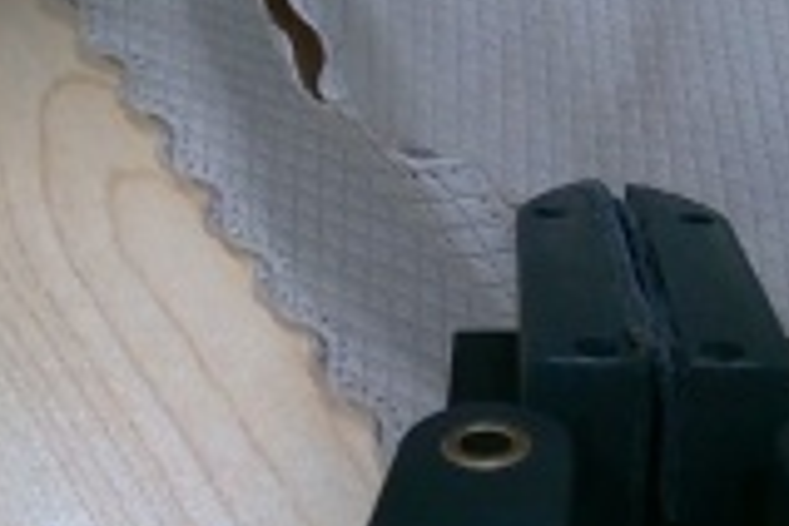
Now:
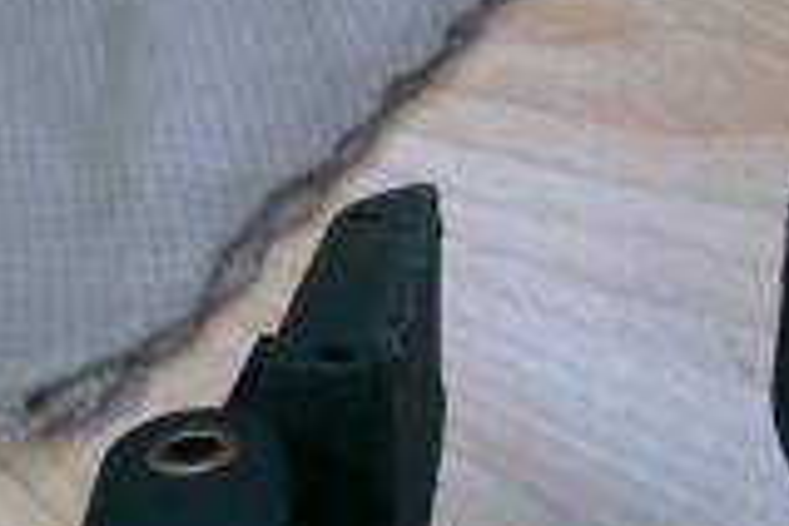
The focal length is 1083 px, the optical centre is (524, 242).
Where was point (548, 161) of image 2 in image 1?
out of view
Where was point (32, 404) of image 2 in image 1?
hidden
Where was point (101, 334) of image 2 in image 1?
hidden
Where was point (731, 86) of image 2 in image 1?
out of view
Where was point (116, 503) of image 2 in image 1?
on the gripper
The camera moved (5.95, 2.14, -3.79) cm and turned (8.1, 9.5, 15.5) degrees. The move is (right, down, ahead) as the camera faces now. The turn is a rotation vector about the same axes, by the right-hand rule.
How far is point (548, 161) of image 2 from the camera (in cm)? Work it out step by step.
Match in image 1: out of view, so can't triangulate
Estimated depth ~ 17.3 cm
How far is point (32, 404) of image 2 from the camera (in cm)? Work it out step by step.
Match in image 1: hidden, so can't triangulate
Estimated depth ~ 15.4 cm
